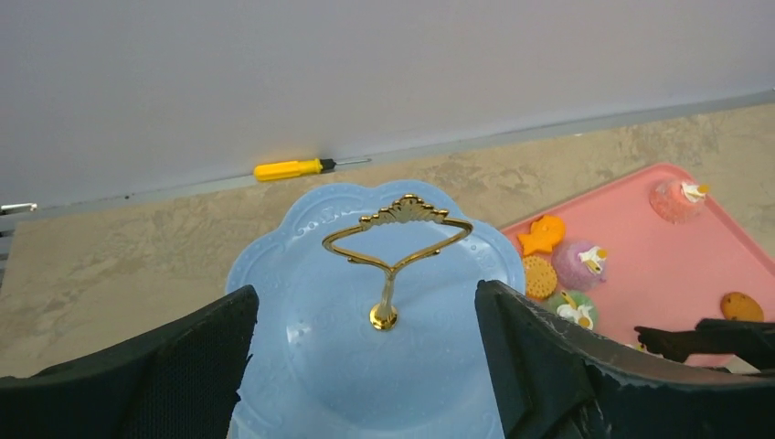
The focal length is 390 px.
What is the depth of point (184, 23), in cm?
33.0
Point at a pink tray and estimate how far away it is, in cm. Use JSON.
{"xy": [676, 265], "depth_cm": 45.0}
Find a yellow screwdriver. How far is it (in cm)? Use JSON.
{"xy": [286, 169], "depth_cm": 49.3}
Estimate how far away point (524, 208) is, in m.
0.481
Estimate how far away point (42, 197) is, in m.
0.454
